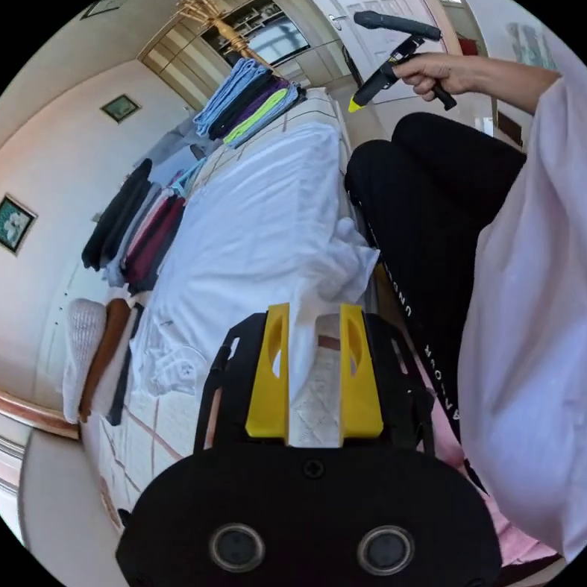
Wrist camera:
### Between the spot at pixel (160,454) and the spot at pixel (447,257), which is at greater depth?
A: the spot at pixel (160,454)
B: the spot at pixel (447,257)
A: the spot at pixel (160,454)

### For this image, determine the depth of the spot at pixel (250,370).
A: 80 millimeters
B: 49 millimeters
C: 19 millimeters
D: 30 millimeters
A: 80 millimeters

### 600 millimeters: is the spot at pixel (377,240) farther than that from the camera?
A: Yes
B: No
B: No

### Between the spot at pixel (237,312) and the spot at pixel (292,138), which is at greater depth?
A: the spot at pixel (237,312)
B: the spot at pixel (292,138)
B: the spot at pixel (292,138)

### Camera distance of the spot at pixel (134,212)?
A: 2043 millimeters
B: 561 millimeters
C: 1071 millimeters
D: 3897 millimeters
B: 561 millimeters

### Measure how far the spot at pixel (447,257) and the spot at pixel (377,240) are from each other.
A: 136 millimeters
B: 223 millimeters
C: 83 millimeters
D: 364 millimeters
A: 136 millimeters

